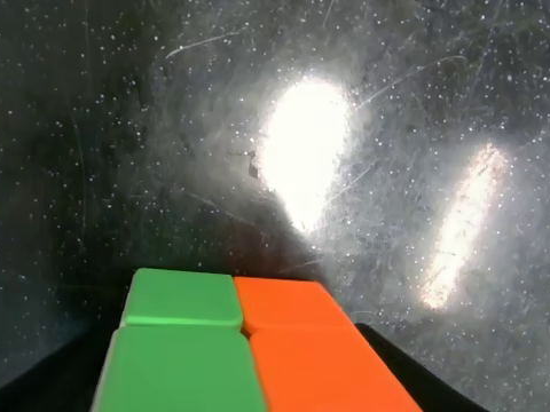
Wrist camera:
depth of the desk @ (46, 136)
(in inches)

3.2 in.

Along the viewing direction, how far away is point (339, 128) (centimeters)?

10.1 cm.

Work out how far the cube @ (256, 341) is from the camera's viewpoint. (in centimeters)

7.2 cm.

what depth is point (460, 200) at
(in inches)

4.6 in.

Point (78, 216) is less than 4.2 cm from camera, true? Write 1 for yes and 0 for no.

0

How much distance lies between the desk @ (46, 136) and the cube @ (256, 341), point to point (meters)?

0.065 m.

